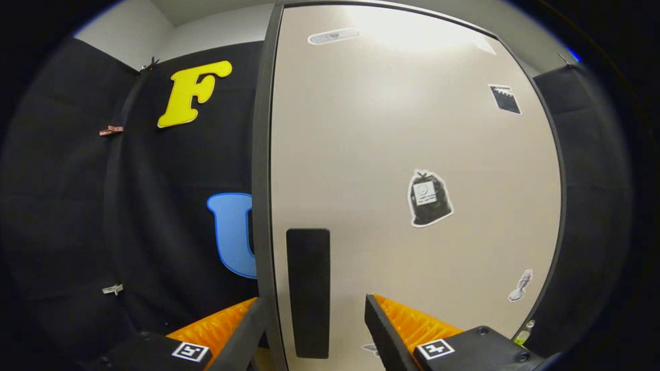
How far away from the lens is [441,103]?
0.561 feet

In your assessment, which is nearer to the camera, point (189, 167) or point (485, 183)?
point (485, 183)

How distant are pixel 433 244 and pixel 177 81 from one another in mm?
970

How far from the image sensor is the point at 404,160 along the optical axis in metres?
0.165

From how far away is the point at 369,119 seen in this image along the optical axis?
166mm

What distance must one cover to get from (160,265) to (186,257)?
11.7 cm

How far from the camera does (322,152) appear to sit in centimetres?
16.2

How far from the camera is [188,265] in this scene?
1.702 ft

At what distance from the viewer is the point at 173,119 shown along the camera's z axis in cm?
59.5

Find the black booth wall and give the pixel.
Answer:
[83,211]

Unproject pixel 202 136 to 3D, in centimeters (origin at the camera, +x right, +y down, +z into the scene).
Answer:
(-40.0, -19.3, 60.3)

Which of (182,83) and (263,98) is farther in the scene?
(182,83)

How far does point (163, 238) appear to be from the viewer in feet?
1.675

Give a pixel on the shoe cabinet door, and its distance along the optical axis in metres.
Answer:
(404, 158), 0.165 metres

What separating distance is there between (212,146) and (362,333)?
0.670m

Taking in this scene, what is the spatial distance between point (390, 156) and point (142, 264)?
2.587 ft

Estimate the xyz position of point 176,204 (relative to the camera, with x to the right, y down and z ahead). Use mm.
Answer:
(-463, 56, 548)

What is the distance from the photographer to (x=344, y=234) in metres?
0.158
